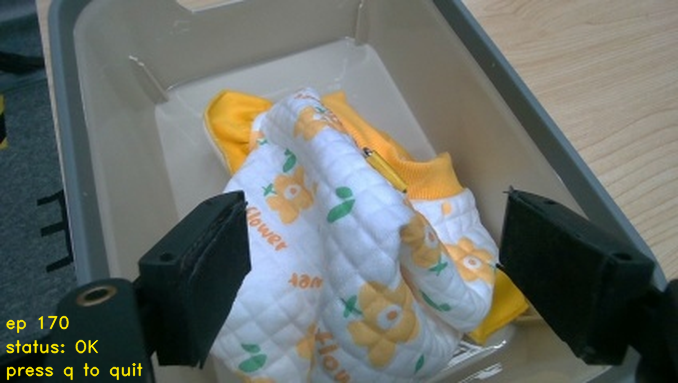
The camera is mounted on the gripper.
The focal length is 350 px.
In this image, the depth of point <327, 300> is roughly 5 in.
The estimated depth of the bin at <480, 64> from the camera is 7 in.
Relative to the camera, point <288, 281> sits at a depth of 6 in.
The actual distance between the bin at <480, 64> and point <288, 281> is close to 6 in.
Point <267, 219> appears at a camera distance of 7 in.
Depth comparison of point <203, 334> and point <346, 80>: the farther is point <346, 80>.
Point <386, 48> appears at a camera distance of 10 in.
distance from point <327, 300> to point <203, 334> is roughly 2 in
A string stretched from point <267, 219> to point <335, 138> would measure 2 in.
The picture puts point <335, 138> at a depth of 6 in.
